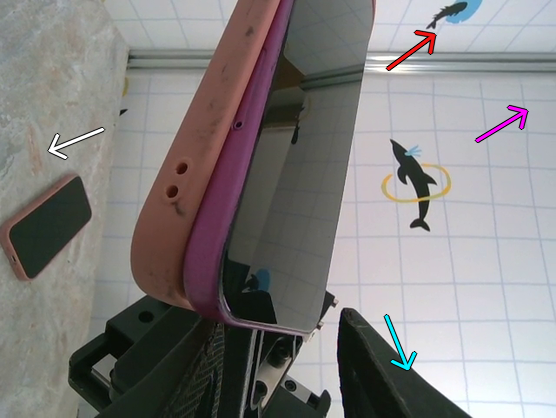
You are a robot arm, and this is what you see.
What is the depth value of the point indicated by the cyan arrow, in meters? 0.064
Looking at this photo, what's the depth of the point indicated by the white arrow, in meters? 0.424
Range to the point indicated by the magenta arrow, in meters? 0.693
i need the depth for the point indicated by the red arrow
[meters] 0.647
